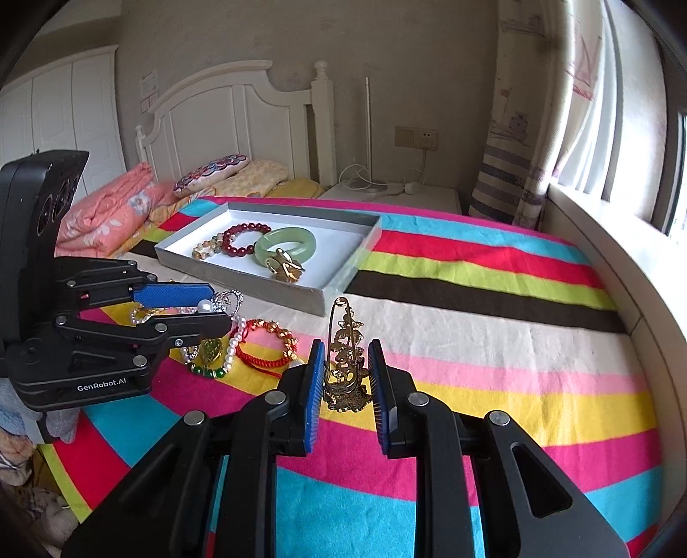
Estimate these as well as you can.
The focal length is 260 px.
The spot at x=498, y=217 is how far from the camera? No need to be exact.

68 cm

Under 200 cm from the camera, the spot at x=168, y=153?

yes

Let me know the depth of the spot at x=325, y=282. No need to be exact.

28 cm

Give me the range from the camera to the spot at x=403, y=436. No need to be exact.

6 cm

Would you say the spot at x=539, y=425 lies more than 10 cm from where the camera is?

yes

